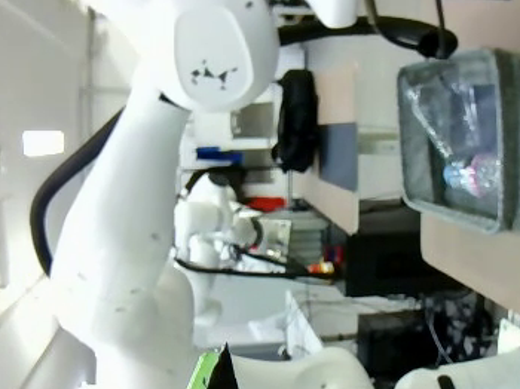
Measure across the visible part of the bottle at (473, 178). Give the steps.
Physical size ≈ 4.6 cm
Edges: (469, 163), (479, 197)
Size in pixels = √((479 − 469)² + (197 − 163)²) = 35 px
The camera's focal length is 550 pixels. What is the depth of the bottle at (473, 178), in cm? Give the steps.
Depth = focal length × physical size ÷ size in pixels = 550 × 4.6 ÷ 35 = 72.3 cm
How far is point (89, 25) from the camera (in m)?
4.981
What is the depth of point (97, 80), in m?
5.142
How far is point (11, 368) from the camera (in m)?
2.816
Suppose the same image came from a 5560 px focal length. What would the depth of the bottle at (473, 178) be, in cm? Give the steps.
Depth = focal length × physical size ÷ size in pixels = 5560 × 4.6 ÷ 35 = 730.7 cm
